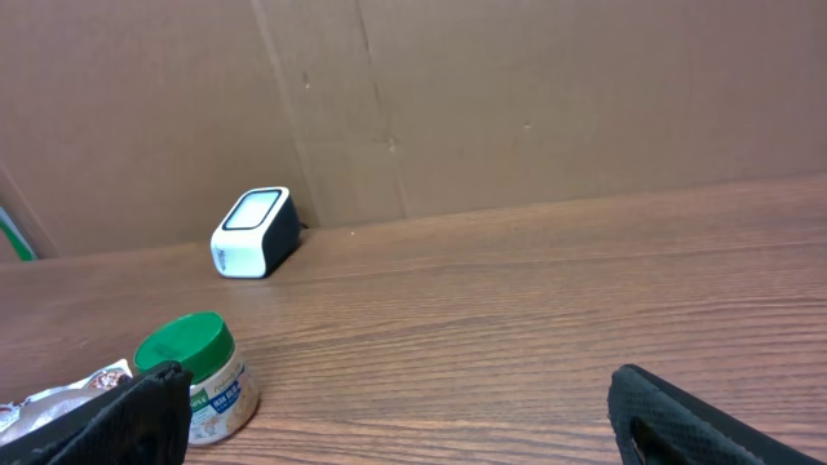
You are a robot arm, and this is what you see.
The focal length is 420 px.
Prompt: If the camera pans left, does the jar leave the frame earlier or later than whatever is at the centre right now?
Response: later

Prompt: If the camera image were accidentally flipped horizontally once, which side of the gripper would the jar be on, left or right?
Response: right

